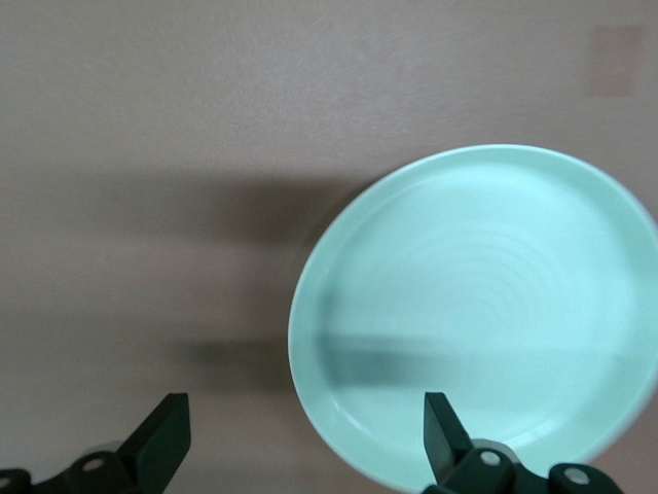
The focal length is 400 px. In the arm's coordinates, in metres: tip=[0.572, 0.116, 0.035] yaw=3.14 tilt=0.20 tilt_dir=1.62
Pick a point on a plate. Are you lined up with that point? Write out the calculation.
Plate: pixel (487, 278)
Where the gripper would land: (310, 353)
Offset right in the picture ≈ 0.089 m
Offset up in the picture ≈ 0.036 m
Picture right, in the arm's axes = (cos(yaw), sin(yaw)) = (cos(3.14), sin(3.14)) = (-1.000, 0.002)
Picture up, in the arm's axes = (-sin(yaw), cos(yaw)) = (-0.002, -1.000)
Move = offset right × picture right + offset up × picture up = 0.089 × (-1.000, 0.002) + 0.036 × (-0.002, -1.000) = (-0.089, -0.036) m
Goal = tip + move = (0.572, 0.116) + (-0.089, -0.036) = (0.483, 0.080) m
Distance to move = √((-0.089)² + (-0.036)²) = 0.096 m
Lined up (within 0.02 m)? 0.096 ≥ 0.02, so no
